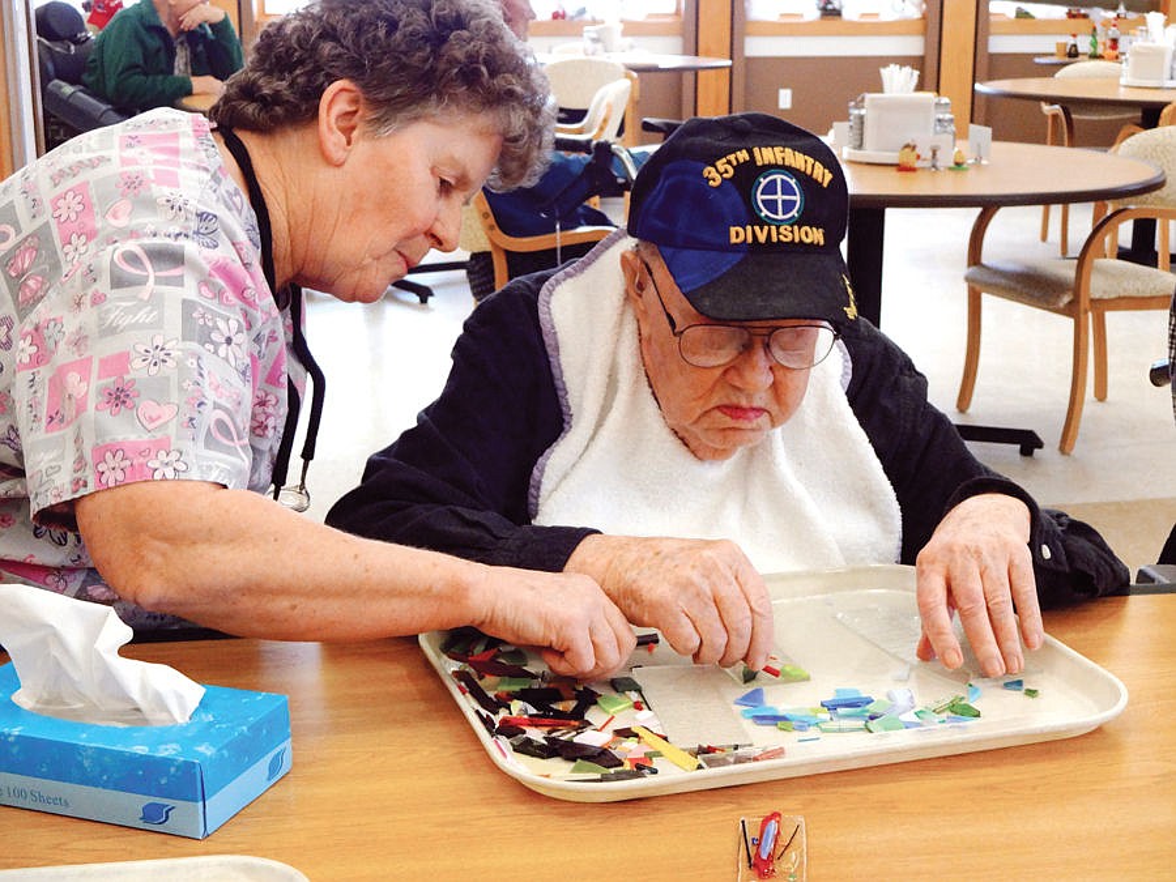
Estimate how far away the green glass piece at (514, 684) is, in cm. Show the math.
Endpoints: (494, 688), (539, 678)
Real span ≈ 3.9 cm
Apparent span = √((539 − 494)² + (688 − 678)²) = 46 px
Focal length ≈ 1410 px
Depth = focal length × real span ÷ apparent span = 1410 × 3.9 ÷ 46 = 119.5 cm
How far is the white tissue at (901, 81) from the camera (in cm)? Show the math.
Endpoints: (879, 74), (919, 74)
Real span ≈ 12.5 cm
Apparent span = 919 − 879 = 40 px
Depth = focal length × real span ÷ apparent span = 1410 × 12.5 ÷ 40 = 440.6 cm
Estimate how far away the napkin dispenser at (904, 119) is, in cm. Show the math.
Endpoints: (863, 122), (934, 122)
Real span ≈ 20.5 cm
Apparent span = 934 − 863 = 71 px
Depth = focal length × real span ÷ apparent span = 1410 × 20.5 ÷ 71 = 407.1 cm
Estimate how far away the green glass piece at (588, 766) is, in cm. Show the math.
Endpoints: (572, 765), (610, 770)
Real span ≈ 2.8 cm
Apparent span = √((610 − 572)² + (770 − 765)²) = 38 px
Depth = focal length × real span ÷ apparent span = 1410 × 2.8 ÷ 38 = 103.9 cm
